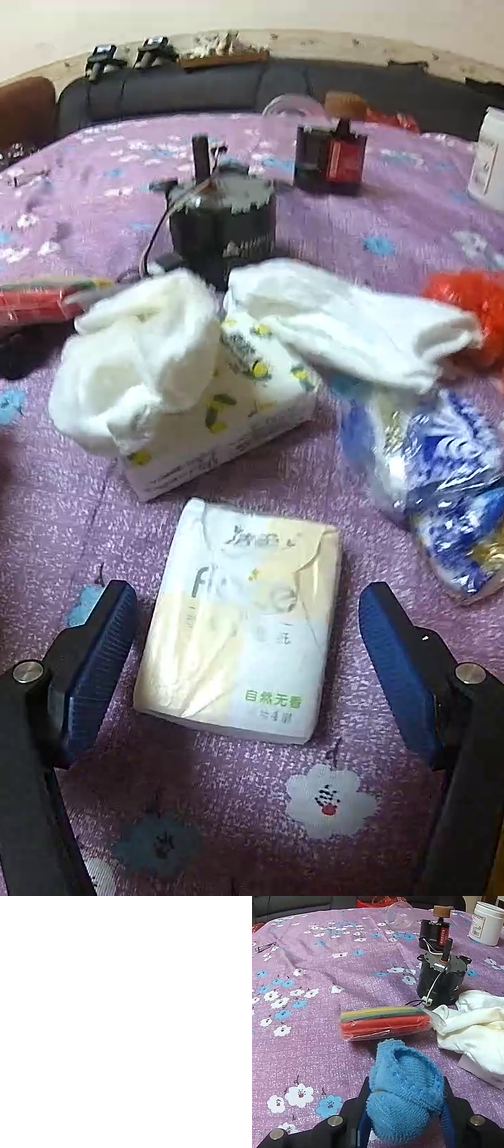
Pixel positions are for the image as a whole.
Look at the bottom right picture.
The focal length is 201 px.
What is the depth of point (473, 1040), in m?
0.164
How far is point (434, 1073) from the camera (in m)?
0.099
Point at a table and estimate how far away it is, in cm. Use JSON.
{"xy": [254, 1039], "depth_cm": 17.9}
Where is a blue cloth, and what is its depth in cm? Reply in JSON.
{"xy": [404, 1091], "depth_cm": 8.3}
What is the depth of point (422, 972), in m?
0.240
